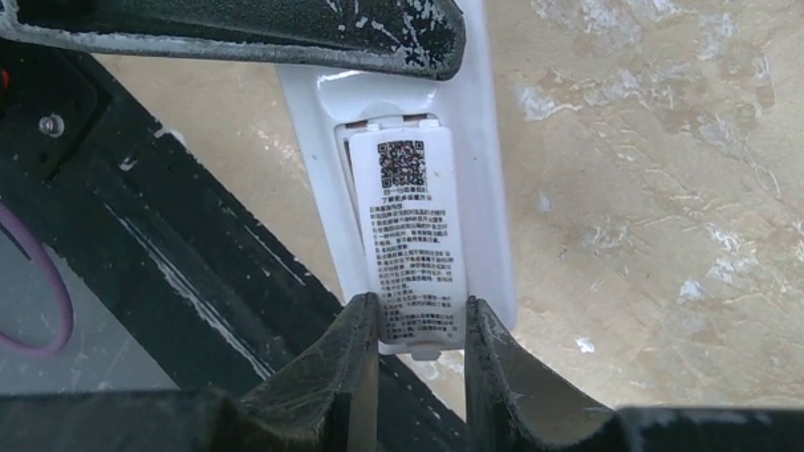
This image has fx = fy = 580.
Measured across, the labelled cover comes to 24 mm.
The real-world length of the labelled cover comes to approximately 60 mm.
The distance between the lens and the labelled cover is 138 mm.
